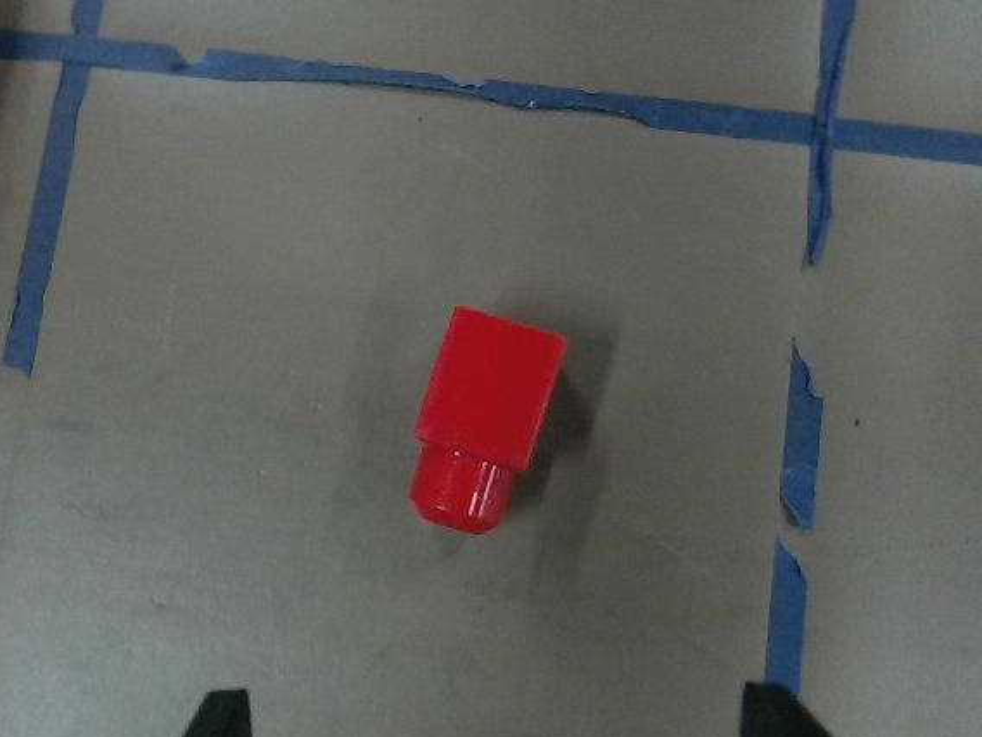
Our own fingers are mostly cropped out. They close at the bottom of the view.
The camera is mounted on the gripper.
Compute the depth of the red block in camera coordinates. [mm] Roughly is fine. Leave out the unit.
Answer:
208
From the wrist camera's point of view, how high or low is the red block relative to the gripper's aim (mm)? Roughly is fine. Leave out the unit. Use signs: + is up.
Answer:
57
